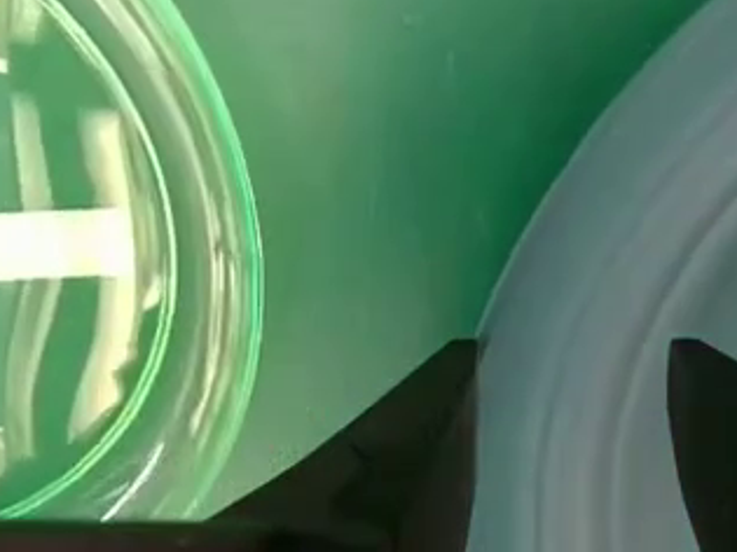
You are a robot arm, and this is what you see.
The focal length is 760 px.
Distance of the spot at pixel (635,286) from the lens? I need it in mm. About 128 mm.
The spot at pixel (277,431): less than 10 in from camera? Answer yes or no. yes
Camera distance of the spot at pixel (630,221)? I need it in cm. Approximately 12.5 cm.
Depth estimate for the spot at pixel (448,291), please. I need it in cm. I'd estimate 14.4 cm.
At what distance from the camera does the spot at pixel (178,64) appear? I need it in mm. Close to 134 mm.
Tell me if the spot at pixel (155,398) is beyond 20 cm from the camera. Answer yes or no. no
